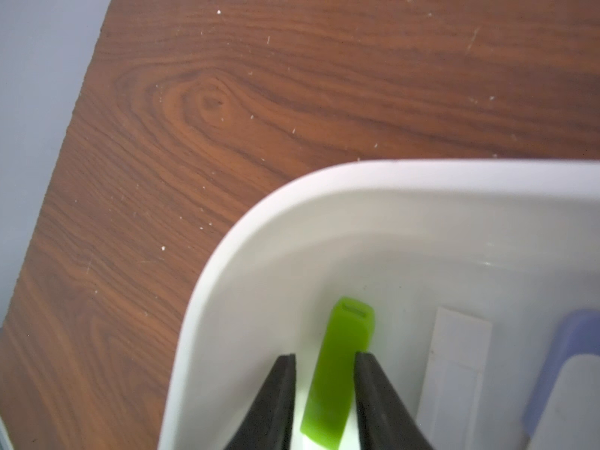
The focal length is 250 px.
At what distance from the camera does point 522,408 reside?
0.082m

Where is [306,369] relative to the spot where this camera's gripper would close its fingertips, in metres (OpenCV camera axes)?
(-0.007, 0.006, 0.013)

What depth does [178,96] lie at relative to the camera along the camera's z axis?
0.195 m

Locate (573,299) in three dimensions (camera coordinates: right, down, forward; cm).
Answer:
(9.2, 2.3, 7.9)

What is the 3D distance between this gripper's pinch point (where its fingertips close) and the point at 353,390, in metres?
0.013

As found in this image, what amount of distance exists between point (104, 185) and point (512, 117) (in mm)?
282

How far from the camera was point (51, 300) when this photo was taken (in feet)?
0.774

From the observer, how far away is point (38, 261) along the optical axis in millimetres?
258

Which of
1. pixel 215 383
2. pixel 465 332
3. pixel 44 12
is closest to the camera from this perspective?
pixel 215 383

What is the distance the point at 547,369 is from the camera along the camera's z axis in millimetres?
80

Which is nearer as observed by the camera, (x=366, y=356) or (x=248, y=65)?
(x=366, y=356)

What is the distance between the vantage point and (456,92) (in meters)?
0.108

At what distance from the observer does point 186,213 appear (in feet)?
0.571

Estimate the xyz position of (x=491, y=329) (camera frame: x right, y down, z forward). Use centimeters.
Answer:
(7.1, 3.6, 8.9)

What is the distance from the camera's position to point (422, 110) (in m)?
0.113

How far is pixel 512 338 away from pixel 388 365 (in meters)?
0.046

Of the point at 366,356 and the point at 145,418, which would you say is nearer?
the point at 366,356

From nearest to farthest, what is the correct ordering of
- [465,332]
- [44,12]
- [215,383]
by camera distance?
[215,383] → [465,332] → [44,12]

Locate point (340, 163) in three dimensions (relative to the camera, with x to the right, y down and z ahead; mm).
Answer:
(21, -29, 128)

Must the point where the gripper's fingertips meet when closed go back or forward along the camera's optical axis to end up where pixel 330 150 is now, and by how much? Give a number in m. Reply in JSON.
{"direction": "forward", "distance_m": 0.038}

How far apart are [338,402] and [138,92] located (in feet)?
0.845

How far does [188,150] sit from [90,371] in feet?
0.560

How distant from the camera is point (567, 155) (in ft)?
0.287

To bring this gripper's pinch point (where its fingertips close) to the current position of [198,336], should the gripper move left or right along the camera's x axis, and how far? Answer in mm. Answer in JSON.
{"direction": "left", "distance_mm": 35}

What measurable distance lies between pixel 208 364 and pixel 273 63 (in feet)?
0.512
